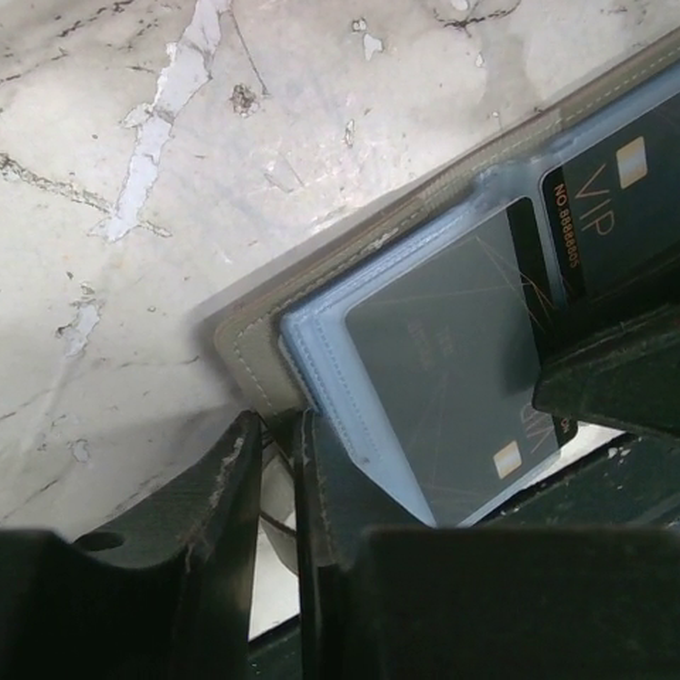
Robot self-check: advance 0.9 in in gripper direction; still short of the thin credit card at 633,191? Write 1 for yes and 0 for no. 1
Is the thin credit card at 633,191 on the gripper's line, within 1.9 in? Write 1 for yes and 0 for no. 0
